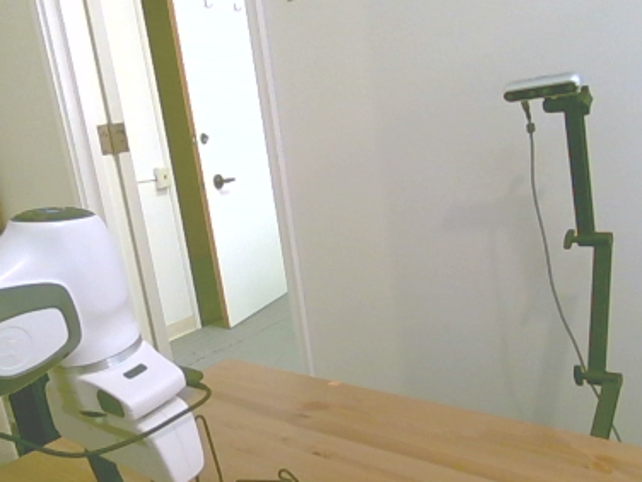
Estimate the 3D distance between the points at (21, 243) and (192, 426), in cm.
21.4
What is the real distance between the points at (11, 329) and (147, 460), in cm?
18.0
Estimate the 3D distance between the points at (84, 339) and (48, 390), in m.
0.155
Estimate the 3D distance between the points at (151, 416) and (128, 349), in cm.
6.5
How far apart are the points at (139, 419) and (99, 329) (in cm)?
8.6
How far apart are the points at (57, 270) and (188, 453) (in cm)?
19.7
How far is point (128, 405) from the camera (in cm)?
57.0
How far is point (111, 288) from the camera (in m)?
0.588
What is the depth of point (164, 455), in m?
0.586
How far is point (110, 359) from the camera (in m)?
0.596
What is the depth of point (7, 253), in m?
0.539
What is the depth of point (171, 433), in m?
0.591
